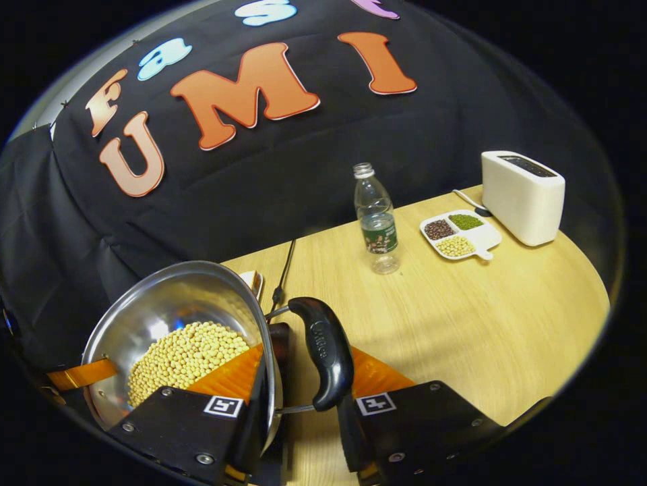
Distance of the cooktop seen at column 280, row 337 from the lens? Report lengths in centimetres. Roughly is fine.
From where the picture was taken, the cooktop seen at column 280, row 337 is about 29 centimetres away.
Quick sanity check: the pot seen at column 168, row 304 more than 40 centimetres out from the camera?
No.
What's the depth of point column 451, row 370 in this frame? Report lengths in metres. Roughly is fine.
The depth of point column 451, row 370 is 0.20 metres.
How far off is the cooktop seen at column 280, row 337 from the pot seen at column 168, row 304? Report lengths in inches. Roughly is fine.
Straight-line distance, the pot seen at column 168, row 304 to the cooktop seen at column 280, row 337: 7 inches.
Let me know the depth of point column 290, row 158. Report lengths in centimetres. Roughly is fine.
The camera is separated from point column 290, row 158 by 52 centimetres.
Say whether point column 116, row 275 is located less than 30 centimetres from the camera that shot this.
No.
